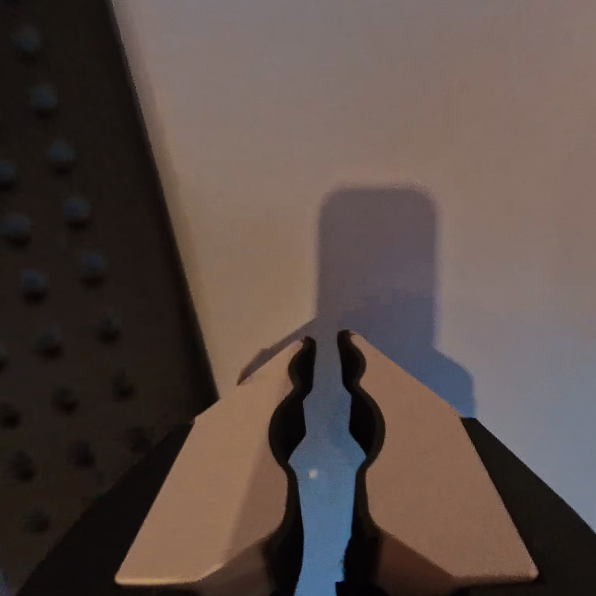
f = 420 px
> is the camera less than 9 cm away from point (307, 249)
No
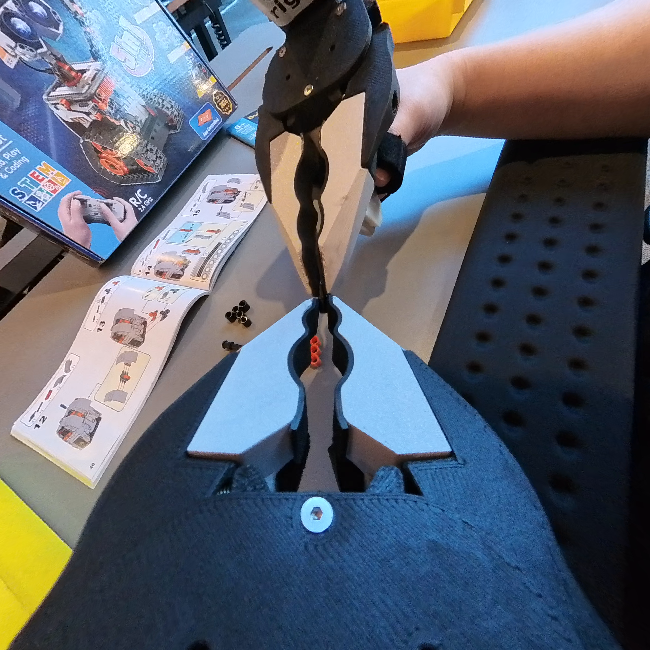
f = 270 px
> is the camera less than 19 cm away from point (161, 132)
No
